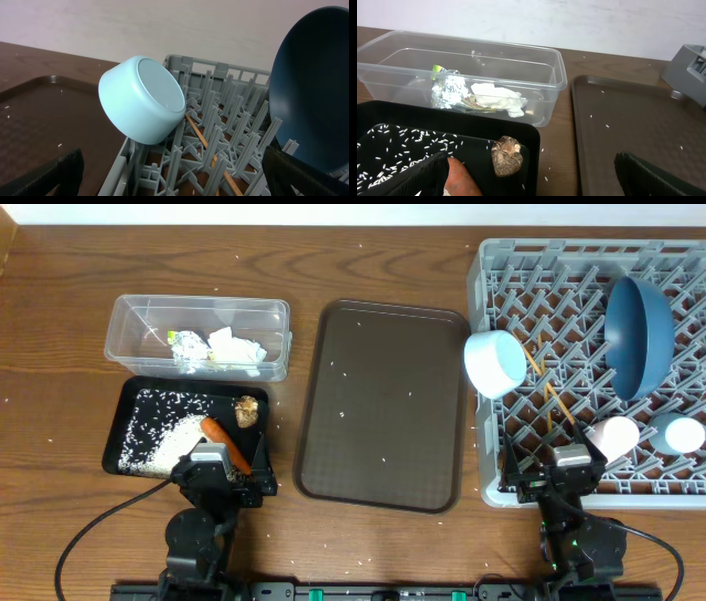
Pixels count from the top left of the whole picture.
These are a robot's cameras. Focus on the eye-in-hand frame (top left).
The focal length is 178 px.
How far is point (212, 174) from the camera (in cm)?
21.5
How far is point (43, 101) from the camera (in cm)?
37.6
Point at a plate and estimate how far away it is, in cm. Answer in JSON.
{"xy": [317, 87], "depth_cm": 25.7}
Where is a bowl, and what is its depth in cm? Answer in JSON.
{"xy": [142, 100], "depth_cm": 18.1}
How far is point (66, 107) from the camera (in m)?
0.373
